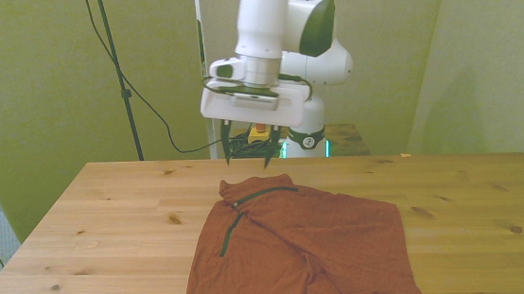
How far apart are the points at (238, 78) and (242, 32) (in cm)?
7.7
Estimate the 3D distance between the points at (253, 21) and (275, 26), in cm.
3.8
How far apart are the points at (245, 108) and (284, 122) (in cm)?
8.1
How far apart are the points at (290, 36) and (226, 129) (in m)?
0.214
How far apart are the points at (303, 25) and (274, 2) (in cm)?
9.5
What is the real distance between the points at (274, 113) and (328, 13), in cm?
20.6
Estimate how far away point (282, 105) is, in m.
0.707
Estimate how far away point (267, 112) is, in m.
0.714
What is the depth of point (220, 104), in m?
0.707
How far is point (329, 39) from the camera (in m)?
0.699
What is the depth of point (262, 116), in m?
0.717
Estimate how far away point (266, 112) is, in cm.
71.3
